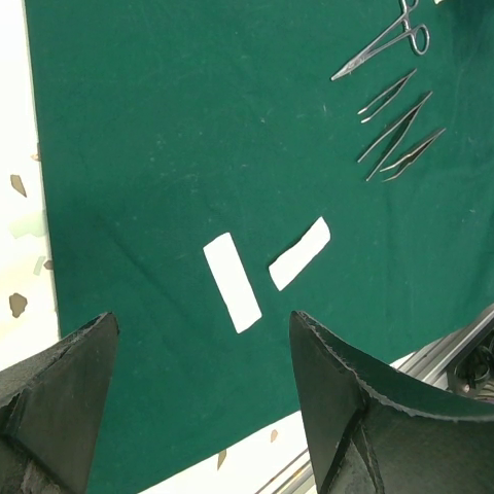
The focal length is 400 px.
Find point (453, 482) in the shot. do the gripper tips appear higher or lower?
higher
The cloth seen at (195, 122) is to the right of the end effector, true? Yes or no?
no
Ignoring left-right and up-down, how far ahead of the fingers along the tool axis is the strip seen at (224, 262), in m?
0.097 metres
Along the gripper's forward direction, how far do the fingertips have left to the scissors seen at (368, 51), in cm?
28.1 centimetres
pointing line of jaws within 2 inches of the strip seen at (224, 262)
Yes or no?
no
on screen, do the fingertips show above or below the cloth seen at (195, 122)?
below
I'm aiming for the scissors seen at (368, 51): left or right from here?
right
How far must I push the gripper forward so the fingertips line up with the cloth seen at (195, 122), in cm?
14.9 centimetres
